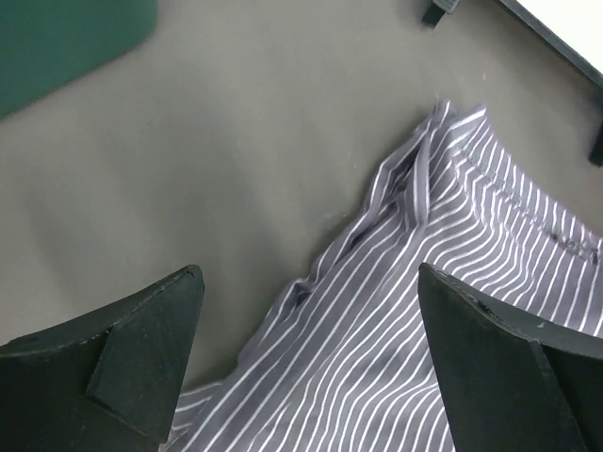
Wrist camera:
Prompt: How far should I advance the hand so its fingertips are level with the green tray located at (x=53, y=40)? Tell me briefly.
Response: About 5.6 cm, forward only.

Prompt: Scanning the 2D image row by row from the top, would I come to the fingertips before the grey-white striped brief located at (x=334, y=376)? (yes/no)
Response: Yes.

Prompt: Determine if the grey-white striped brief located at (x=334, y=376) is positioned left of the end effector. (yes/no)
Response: No

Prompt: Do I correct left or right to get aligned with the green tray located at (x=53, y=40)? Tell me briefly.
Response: Should be left.

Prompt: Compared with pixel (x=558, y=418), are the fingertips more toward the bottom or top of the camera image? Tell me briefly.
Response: The fingertips are closer to the top edge than pixel (x=558, y=418).

